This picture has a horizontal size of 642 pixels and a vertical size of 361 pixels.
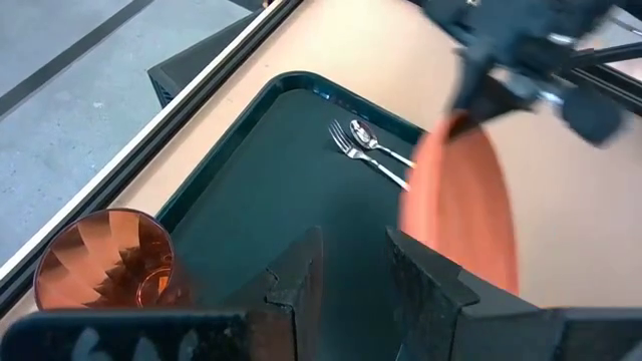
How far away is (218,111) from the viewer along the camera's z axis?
0.51 metres

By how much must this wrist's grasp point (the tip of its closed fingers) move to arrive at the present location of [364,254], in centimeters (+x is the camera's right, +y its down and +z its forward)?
(4.5, 7.7, 33.4)

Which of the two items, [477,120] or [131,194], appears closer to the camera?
[477,120]

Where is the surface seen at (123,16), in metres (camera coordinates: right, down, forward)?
(-1.105, -0.923, 1.774)

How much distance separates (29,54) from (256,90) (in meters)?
1.75

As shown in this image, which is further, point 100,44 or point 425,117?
point 100,44

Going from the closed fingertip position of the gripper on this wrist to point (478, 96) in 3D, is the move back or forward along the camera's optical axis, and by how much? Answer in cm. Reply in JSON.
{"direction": "forward", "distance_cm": 18.7}

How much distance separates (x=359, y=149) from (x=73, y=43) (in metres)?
1.87

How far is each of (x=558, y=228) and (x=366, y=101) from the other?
0.36 metres

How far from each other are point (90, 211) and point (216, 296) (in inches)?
7.45

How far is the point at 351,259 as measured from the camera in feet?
1.44

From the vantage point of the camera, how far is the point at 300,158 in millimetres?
497

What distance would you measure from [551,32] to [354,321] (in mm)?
359

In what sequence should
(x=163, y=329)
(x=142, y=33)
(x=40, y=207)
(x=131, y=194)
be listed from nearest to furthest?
(x=163, y=329) → (x=131, y=194) → (x=40, y=207) → (x=142, y=33)

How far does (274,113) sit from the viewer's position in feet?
1.71

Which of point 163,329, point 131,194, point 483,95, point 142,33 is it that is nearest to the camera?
point 163,329

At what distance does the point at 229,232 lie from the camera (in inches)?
17.27

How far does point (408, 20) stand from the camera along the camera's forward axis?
68.3cm

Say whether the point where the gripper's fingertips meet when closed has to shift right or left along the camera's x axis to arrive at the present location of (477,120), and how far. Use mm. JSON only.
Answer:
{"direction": "right", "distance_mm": 136}

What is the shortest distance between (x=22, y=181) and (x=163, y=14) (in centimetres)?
112.5

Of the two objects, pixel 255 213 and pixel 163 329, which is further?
pixel 255 213

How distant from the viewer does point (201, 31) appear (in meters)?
1.79

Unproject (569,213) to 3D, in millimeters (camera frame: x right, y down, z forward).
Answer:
(403, 49, 527)

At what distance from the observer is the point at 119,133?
1.45 m

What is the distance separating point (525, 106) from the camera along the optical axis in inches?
11.20

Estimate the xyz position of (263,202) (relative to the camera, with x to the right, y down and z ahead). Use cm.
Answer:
(-8.7, 2.7, 46.5)

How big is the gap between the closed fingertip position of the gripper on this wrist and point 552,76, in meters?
0.27
